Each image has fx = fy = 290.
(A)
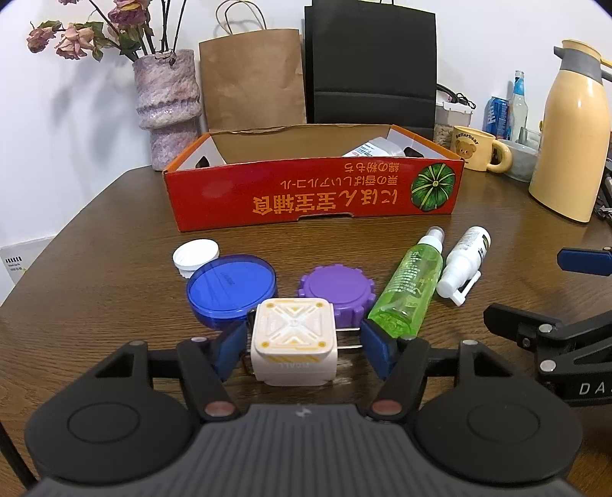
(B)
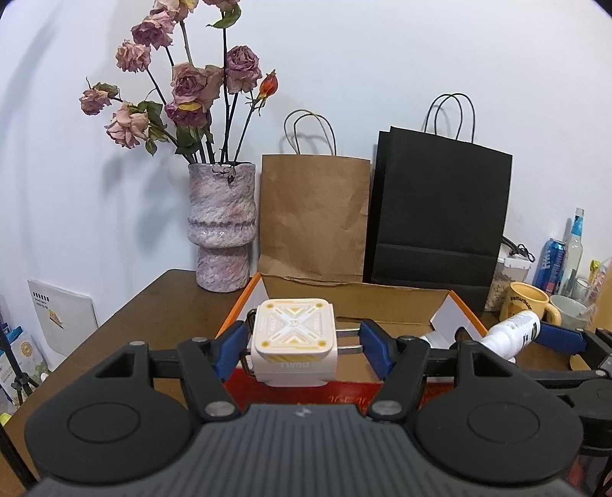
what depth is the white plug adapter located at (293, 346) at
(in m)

about 0.126 meters

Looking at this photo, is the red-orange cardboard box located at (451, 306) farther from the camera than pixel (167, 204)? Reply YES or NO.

NO

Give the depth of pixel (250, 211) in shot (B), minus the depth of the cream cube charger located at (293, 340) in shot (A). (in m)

0.376 meters

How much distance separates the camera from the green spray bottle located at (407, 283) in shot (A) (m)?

about 0.169 meters

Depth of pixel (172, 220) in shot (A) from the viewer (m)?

about 0.322 meters

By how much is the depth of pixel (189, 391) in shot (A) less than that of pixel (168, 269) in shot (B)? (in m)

0.584 meters

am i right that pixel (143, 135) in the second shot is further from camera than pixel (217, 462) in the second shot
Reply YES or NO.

YES

